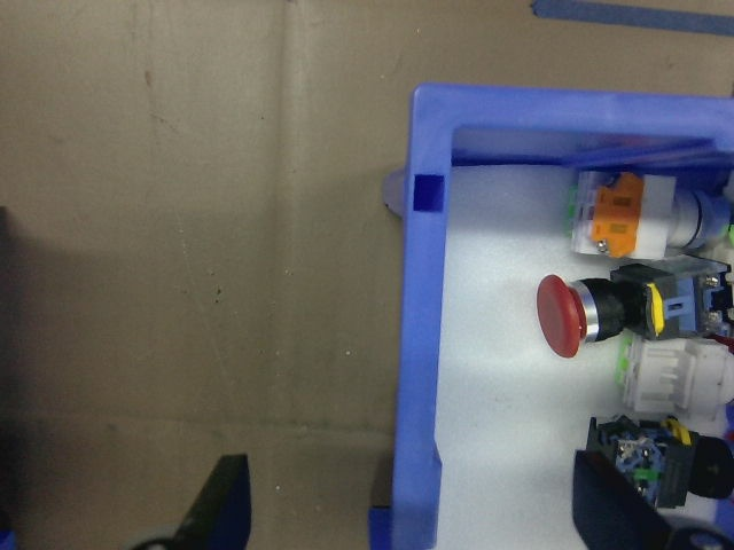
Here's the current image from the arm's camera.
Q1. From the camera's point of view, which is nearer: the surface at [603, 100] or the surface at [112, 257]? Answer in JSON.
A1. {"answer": "surface at [603, 100]"}

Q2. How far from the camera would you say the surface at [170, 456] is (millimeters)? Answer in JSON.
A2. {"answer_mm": 302}

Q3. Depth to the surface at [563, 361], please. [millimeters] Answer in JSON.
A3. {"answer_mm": 268}

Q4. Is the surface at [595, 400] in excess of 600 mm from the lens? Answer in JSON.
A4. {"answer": false}

